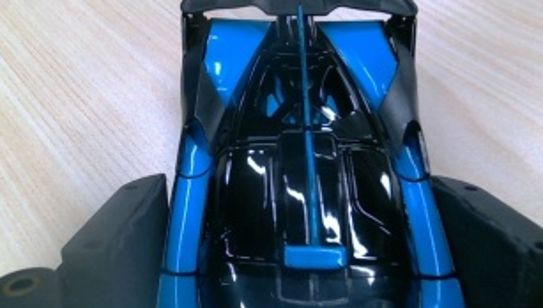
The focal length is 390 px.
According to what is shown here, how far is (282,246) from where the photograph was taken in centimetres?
7.3

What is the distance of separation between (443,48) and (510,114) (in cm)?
3.7

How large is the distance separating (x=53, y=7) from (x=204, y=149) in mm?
128

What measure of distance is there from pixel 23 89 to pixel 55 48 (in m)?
0.022

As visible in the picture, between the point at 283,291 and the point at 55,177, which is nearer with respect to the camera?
the point at 283,291

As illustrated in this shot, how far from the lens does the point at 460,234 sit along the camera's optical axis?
77mm

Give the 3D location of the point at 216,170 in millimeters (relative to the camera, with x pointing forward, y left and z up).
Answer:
(81, 12, -4)

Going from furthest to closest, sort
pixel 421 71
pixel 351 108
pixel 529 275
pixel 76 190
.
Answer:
pixel 421 71 > pixel 76 190 > pixel 351 108 > pixel 529 275

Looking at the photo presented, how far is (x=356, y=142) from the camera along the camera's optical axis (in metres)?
0.083

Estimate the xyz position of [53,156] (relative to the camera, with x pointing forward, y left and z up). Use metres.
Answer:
(0.121, 0.070, -0.001)

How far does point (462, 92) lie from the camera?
14.2 cm

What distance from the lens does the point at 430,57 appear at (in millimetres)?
152

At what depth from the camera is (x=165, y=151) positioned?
0.124 metres

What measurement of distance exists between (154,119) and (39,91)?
4.5 cm

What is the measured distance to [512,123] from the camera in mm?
134

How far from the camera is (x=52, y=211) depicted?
0.110 m

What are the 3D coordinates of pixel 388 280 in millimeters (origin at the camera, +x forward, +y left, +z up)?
(72, -22, -24)

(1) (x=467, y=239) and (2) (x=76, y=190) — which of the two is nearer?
(1) (x=467, y=239)

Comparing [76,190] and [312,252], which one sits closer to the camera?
[312,252]

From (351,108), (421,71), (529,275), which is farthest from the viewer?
(421,71)

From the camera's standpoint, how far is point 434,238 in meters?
0.075

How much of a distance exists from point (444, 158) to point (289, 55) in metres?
0.066

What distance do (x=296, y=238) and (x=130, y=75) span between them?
0.329ft
